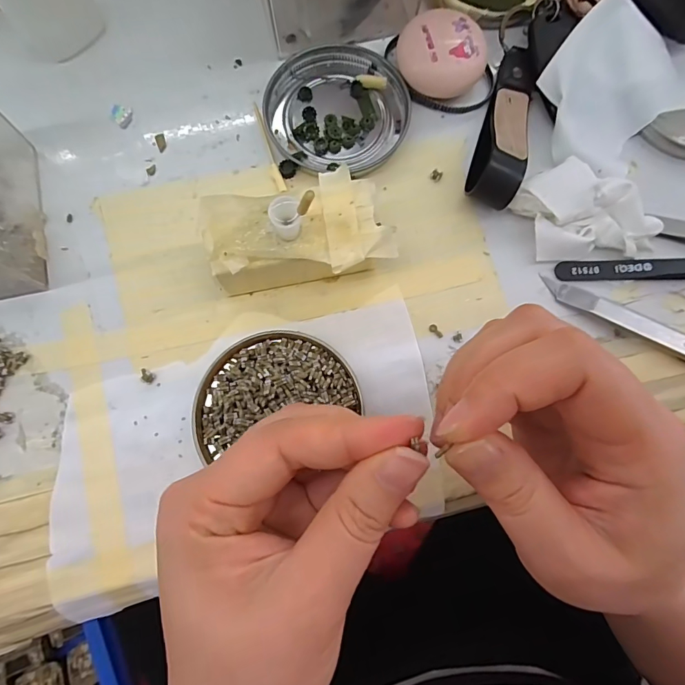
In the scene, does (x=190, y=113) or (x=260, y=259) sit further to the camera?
(x=190, y=113)

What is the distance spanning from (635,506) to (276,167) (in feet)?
0.718

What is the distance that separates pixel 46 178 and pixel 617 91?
317mm

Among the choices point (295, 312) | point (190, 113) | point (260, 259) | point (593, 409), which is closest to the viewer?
point (593, 409)

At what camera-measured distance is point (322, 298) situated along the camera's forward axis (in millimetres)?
223

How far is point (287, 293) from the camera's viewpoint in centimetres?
22.5

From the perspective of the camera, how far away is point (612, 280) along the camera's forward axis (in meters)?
0.226

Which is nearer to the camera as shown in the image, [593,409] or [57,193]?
[593,409]

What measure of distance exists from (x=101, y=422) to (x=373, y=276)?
6.06 inches

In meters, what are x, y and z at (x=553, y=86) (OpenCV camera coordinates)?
(0.112, -0.135, 0.227)

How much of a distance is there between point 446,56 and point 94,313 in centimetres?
22.7

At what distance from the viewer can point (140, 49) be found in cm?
25.1

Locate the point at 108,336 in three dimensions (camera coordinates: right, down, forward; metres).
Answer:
(-0.119, -0.003, 0.219)

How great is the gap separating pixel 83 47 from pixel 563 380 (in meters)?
0.309

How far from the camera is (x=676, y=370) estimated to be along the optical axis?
0.212 metres

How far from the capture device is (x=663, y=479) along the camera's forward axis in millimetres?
121

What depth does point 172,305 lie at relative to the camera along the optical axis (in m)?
0.223

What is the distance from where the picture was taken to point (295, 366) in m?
0.208

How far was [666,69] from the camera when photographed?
23.8 centimetres

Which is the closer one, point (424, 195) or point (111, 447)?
point (111, 447)

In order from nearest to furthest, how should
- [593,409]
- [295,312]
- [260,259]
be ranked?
[593,409] < [260,259] < [295,312]

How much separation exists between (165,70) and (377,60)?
124mm

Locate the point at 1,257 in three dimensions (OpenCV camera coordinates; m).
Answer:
(-0.168, -0.042, 0.212)
